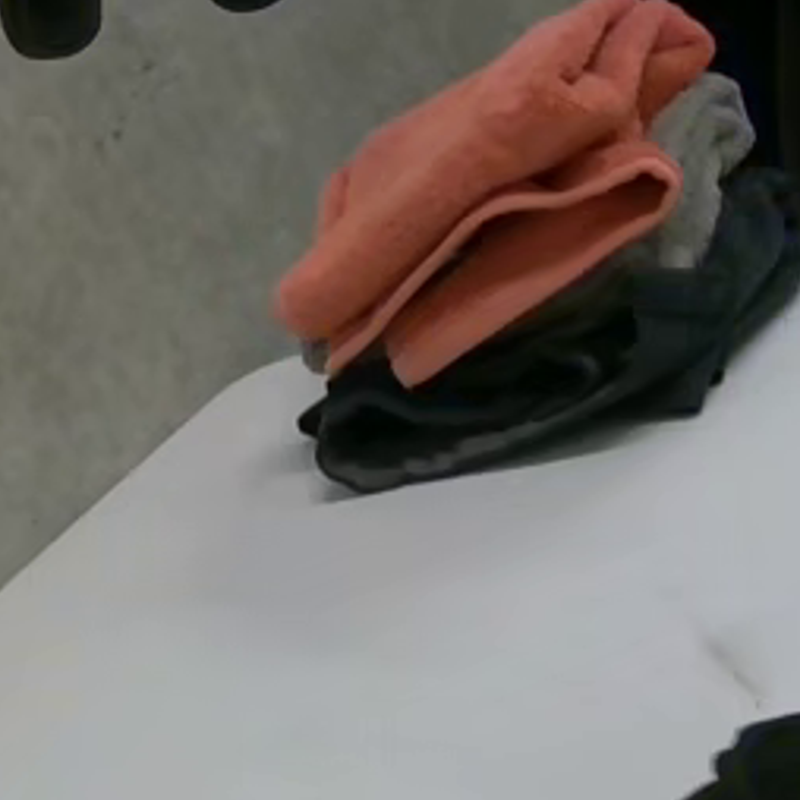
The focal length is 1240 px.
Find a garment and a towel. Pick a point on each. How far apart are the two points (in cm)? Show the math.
Garment: pixel (640, 360), depth ~ 54.0 cm
Towel: pixel (492, 193), depth ~ 56.3 cm
Difference across the image ~ 9.9 cm
Depth difference = 56.3 - 54.0 = 2.3 cm
Distance = sqrt(difference across the image**2 + depth difference**2) = sqrt(9.9**2 + 2.3**2) = 10.2 cm
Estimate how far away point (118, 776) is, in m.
0.50
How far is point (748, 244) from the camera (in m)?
0.58
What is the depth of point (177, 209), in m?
0.97
